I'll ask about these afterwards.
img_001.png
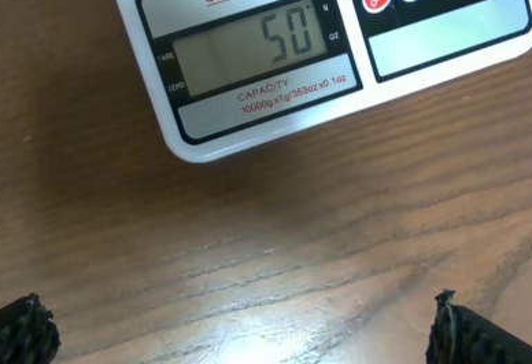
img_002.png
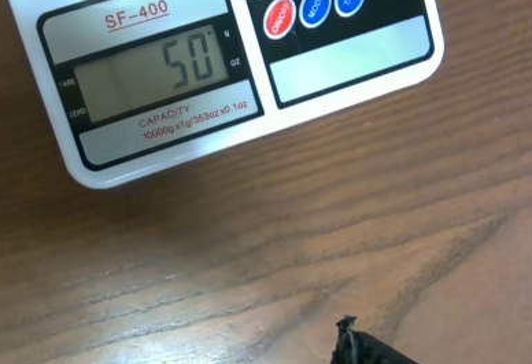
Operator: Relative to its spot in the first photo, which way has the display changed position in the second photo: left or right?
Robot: left
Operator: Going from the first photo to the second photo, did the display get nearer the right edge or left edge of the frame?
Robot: left edge
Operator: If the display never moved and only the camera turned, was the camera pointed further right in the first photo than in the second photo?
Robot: no
